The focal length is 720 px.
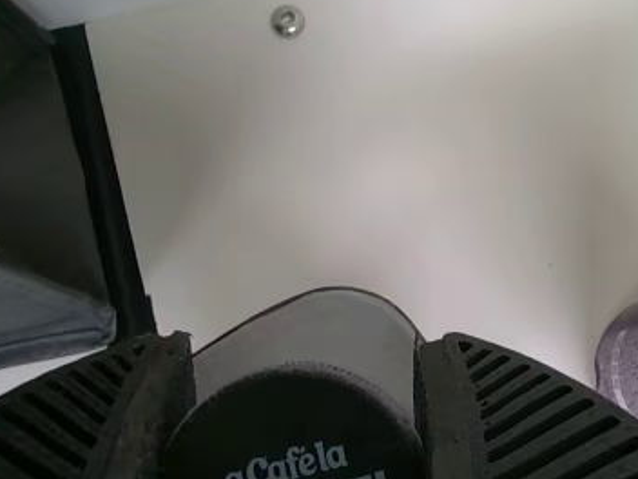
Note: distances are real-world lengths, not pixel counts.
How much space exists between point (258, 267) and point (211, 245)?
0.020 metres

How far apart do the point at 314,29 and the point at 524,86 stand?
87 millimetres

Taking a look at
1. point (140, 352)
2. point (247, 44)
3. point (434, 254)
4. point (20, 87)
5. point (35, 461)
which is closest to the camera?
point (35, 461)

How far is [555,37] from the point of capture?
289 mm

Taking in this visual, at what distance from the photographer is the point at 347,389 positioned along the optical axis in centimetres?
9.4

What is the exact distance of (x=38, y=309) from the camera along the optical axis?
234mm

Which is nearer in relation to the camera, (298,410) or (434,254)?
(298,410)

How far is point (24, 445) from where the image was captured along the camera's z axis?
8.7cm

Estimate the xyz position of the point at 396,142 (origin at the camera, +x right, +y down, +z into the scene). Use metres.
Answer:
(0.030, -0.037, 0.281)

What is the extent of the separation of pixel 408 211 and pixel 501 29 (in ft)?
0.276

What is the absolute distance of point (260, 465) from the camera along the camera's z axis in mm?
93

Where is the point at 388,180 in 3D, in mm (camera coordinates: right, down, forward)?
(27, -22, 278)

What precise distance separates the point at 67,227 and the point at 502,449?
7.66 inches

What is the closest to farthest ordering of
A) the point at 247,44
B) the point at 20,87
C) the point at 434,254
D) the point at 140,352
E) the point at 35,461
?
the point at 35,461
the point at 140,352
the point at 20,87
the point at 434,254
the point at 247,44

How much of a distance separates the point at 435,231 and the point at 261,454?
18.9cm

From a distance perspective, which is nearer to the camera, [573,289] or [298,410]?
[298,410]

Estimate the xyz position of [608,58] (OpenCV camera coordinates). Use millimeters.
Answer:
(116, -72, 286)

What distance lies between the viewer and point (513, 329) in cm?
26.3

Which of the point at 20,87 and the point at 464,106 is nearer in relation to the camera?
the point at 20,87

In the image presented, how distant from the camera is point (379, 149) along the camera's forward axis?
11.07 inches

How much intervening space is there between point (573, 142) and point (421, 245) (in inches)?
2.89

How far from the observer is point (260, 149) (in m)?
0.283

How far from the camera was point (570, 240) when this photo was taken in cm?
27.0
